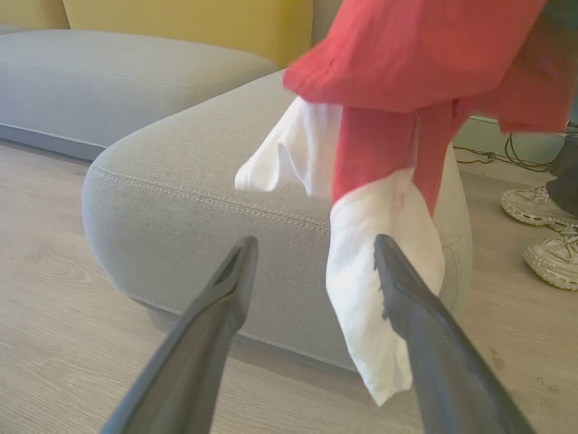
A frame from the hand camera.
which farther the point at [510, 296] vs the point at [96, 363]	point at [510, 296]
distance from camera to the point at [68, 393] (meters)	0.526
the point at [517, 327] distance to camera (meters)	0.626
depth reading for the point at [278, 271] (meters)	0.387
